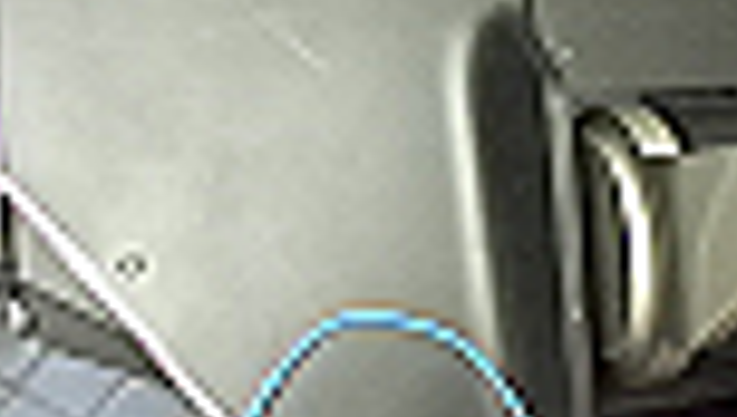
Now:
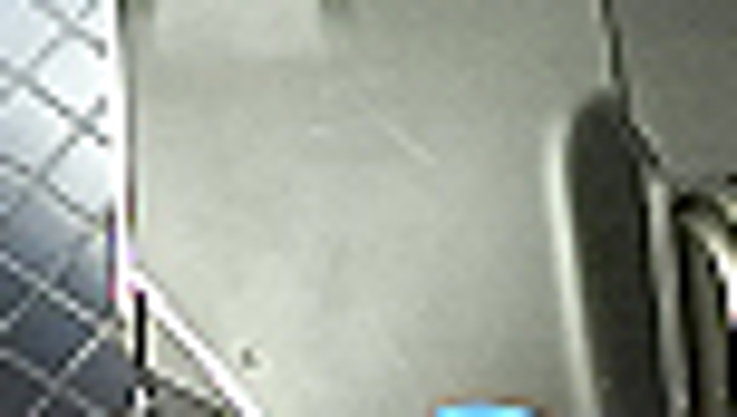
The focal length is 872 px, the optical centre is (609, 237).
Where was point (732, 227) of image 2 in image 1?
[628, 138]
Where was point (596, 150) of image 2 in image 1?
[499, 63]
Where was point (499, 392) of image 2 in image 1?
[396, 304]
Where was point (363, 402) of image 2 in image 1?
[253, 314]
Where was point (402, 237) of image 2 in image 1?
[294, 146]
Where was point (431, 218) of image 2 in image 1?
[326, 127]
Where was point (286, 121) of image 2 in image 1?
[167, 19]
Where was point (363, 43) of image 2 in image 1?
out of view
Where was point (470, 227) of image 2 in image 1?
[367, 138]
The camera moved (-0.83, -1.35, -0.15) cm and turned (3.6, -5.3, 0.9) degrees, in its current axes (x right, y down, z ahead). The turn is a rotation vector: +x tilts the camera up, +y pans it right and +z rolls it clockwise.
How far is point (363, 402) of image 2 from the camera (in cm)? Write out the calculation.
Same point in image 1: (253, 314)
Lens distortion: small
Corrected for the turn = (253, 314) rotated by (-3.6, 5.3, -0.9) degrees = (343, 371)
Shift in y = 371 - 402 = -31 px
Pixels from centre = 371 - 237 = 134 px
Depth = (focal length · move down - pixels from centre · move ahead) / shift = (872 · (-1.35) - 134 · (-0.15)) / (-31) = (-1177.2 - (-20.1)) / (-31) = -1157.1 / (-31) = 37.3 cm
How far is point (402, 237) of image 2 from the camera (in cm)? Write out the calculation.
Same point in image 1: (294, 146)
Lens distortion: small
Corrected for the turn = (294, 146) rotated by (-3.6, 5.3, -0.9) degrees = (383, 207)
Shift in y = 207 - 237 = -30 px
Pixels from centre = 207 - 237 = -30 px
Depth = (focal length · move down - pixels from centre · move ahead) / shift = (872 · (-1.35) - (-30) · (-0.15)) / (-30) = (-1177.2 - 4.5) / (-30) = -1181.7 / (-30) = 39.4 cm
